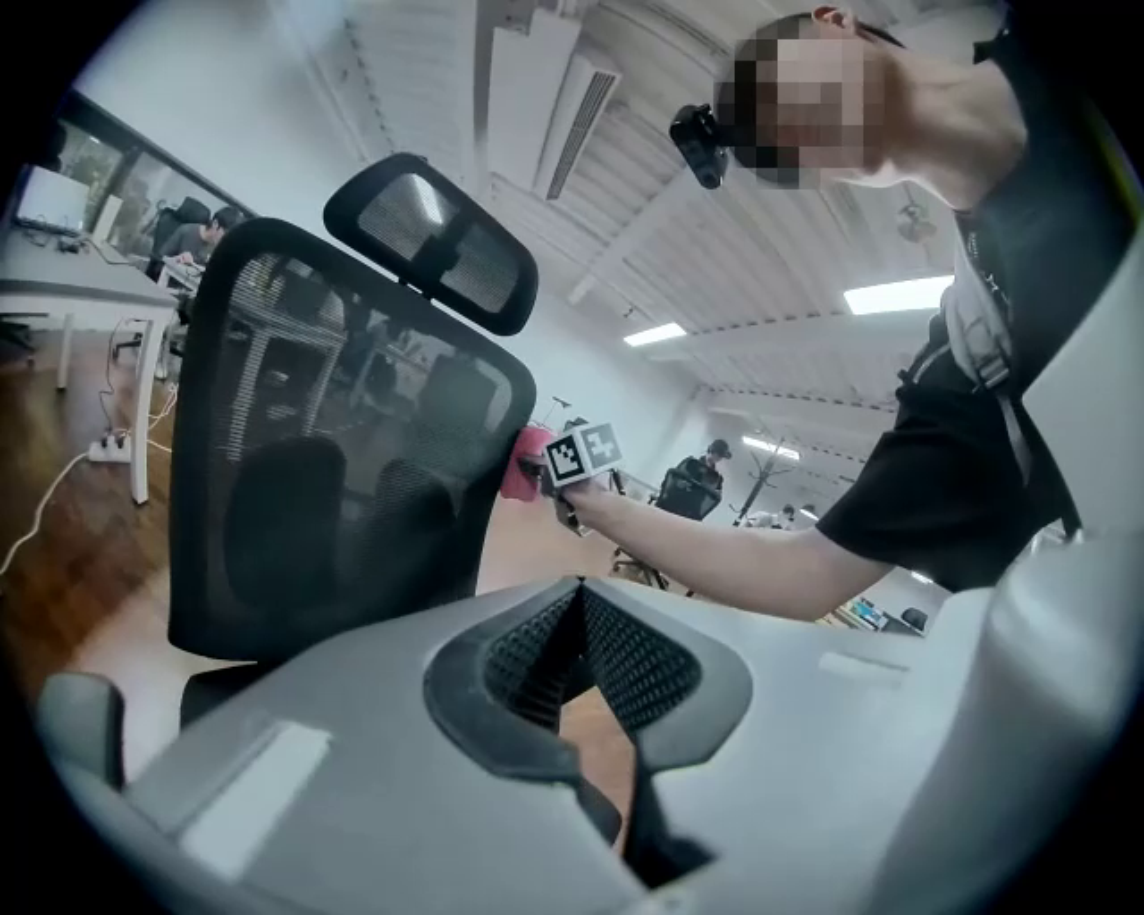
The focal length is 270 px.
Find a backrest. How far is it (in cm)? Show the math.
Pixel: (685, 497)
Edge pixels: (661, 485), (712, 510)
Size in the image = √((712 - 661)² + (510 - 485)²) = 57 px
Real size ≈ 45.3 cm
Distance from the camera = focal length · real size / size in the image = 270 · 45.3 / 57 = 214.6 cm
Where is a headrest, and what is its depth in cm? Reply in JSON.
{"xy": [458, 256], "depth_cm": 31.4}
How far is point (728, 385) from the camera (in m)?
3.940
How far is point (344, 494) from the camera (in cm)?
25.3
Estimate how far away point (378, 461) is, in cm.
28.5
